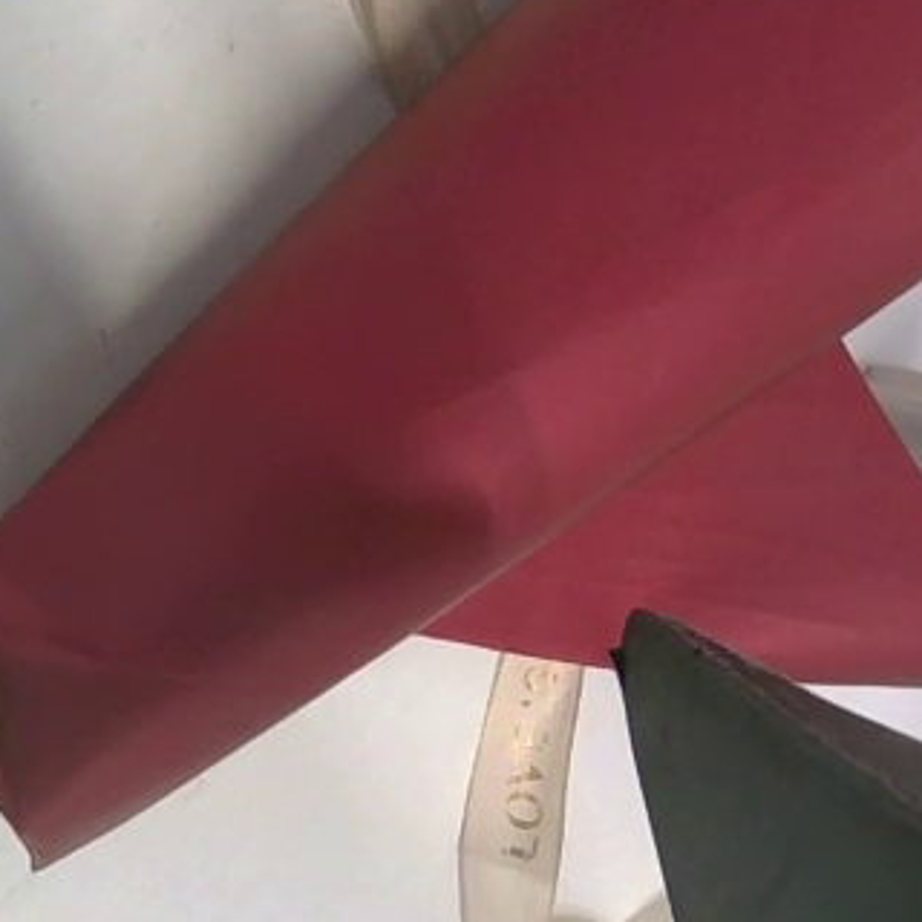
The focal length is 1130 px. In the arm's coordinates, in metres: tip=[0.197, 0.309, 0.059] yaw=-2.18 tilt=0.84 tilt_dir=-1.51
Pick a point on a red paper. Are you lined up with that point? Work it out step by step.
Red paper: at (868, 21)
Where the gripper would land if lowered vertically: (247, 610)
Gap right in the picture ≈ 0.092 m
Gap up in the picture ≈ 0.075 m
Picture right, in the arm's axes = (cos(yaw), sin(yaw)) = (cos(-2.18), sin(-2.18)) = (-0.572, -0.820)
Picture up, in the arm's axes = (-sin(yaw), cos(yaw)) = (0.820, -0.572)
Move = gap right × picture right + gap up × picture up = 0.092 × (-0.572, -0.820) + 0.075 × (0.820, -0.572) = (0.009, -0.118) m
Goal = tip + move = (0.197, 0.309) + (0.009, -0.118) = (0.206, 0.191) m
Distance to move = √(0.009² + (-0.118)²) = 0.118 m
Lined up (within 0.02 m)? 0.118 ≥ 0.02, so no
